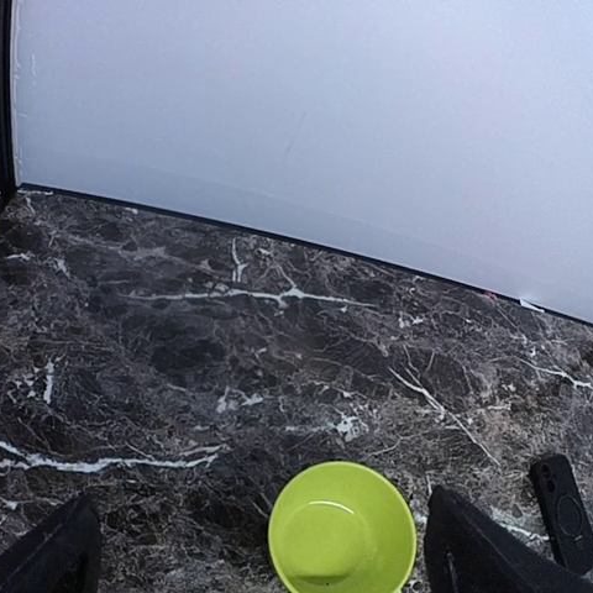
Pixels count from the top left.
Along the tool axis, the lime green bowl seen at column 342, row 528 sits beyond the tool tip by 0.132 metres.
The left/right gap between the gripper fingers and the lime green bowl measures 0.066 metres right.
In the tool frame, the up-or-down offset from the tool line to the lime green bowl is 0.194 metres down.
